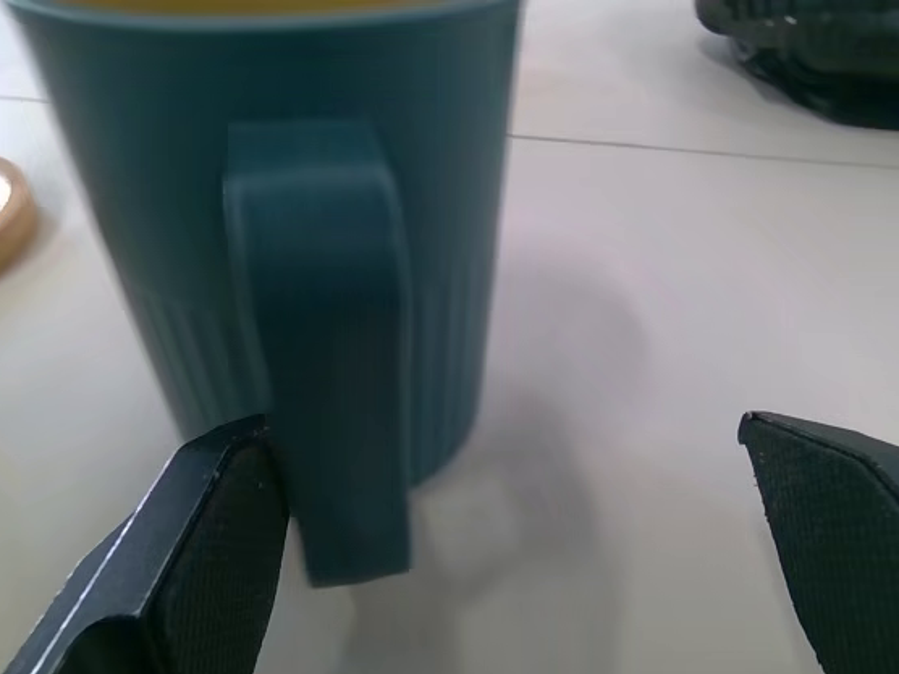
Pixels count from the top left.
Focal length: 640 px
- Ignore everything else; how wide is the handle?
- The physical width of the handle comes out to 1.6 centimeters.
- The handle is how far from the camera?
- Along the camera's viewing axis, the handle is 7.1 centimeters out.
